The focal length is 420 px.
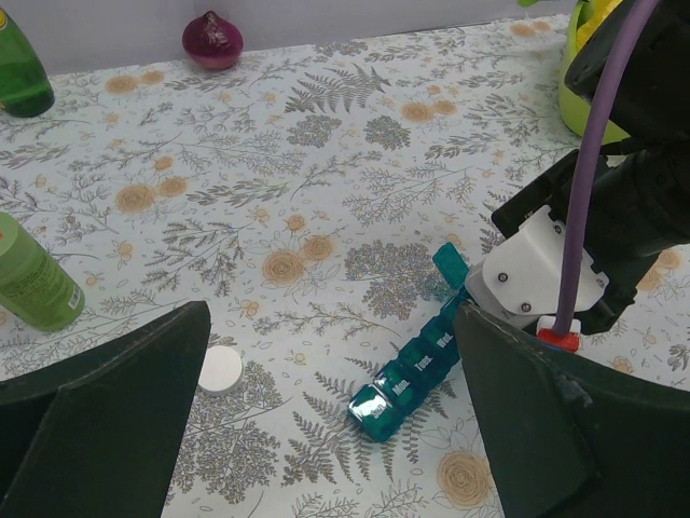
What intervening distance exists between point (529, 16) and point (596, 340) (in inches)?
22.89

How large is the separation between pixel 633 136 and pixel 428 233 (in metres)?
0.247

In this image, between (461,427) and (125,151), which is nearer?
(461,427)

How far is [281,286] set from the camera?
1.315 ft

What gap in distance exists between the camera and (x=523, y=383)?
98 mm

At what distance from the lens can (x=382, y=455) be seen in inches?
12.84

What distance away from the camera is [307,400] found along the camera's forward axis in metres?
0.345

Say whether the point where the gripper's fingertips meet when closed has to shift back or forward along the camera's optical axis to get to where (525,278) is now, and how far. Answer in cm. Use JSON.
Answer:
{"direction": "forward", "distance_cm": 7.5}

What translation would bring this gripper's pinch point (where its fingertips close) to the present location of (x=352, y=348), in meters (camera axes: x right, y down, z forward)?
(0.015, 0.057, 0.223)

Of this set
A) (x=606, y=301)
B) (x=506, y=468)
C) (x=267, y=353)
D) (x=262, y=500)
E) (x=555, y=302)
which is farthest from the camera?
(x=267, y=353)

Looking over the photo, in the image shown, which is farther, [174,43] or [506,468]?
[174,43]

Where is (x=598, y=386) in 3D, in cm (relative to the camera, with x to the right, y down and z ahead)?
(4.8, 2.3, 7.6)

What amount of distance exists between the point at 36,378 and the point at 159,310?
0.318 m

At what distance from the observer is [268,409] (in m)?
0.340

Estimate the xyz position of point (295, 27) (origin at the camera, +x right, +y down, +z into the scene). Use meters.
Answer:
(-0.059, -0.343, 0.613)

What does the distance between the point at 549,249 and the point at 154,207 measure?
378mm

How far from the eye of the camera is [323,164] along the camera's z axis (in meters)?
0.489

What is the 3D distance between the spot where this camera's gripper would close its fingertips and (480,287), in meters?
0.123

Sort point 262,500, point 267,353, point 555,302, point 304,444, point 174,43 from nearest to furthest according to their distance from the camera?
1. point 555,302
2. point 262,500
3. point 304,444
4. point 267,353
5. point 174,43

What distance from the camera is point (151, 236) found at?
42.3cm

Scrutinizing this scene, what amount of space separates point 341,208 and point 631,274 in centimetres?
27.4

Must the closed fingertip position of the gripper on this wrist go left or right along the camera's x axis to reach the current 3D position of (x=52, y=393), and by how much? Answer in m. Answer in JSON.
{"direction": "left", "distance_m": 0.047}

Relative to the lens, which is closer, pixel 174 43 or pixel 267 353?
pixel 267 353

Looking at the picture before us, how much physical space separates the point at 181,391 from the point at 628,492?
4.30 inches

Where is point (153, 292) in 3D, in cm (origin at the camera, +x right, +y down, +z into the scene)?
(-16.9, 2.8, 39.0)

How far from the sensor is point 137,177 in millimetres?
464

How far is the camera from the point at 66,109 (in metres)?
0.516
